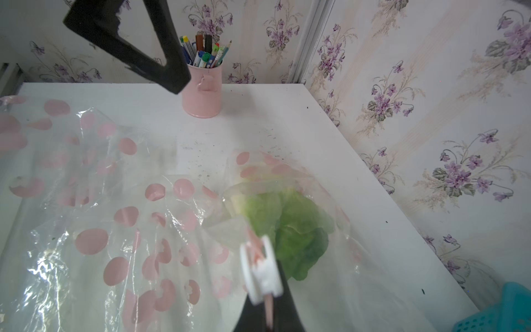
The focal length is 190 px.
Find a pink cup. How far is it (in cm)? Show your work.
Position in the image: (202, 91)
Opposite edges: (201, 117), (202, 68)
Size in the image = √((202 − 201)² + (117 − 68)²) = 49 px
Physical size ≈ 10.7 cm
Distance from the camera = focal length × physical size ÷ size in the image = 190 × 10.7 ÷ 49 = 41.5 cm
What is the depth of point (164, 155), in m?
0.36
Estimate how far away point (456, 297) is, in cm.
34.6
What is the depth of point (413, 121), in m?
0.42
